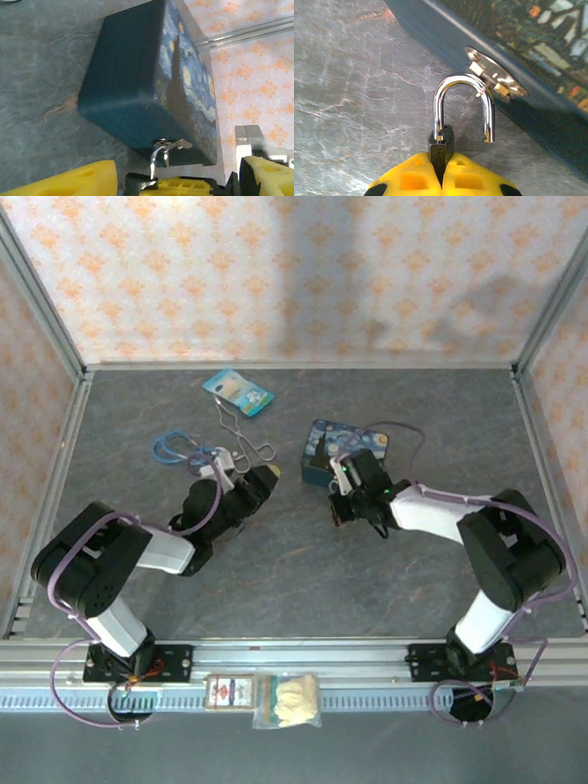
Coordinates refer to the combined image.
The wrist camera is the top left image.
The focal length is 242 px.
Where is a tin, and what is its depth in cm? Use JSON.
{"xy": [126, 65], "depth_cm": 19.8}
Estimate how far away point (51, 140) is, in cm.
17.1
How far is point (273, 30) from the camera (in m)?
0.78
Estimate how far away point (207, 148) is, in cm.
25.9
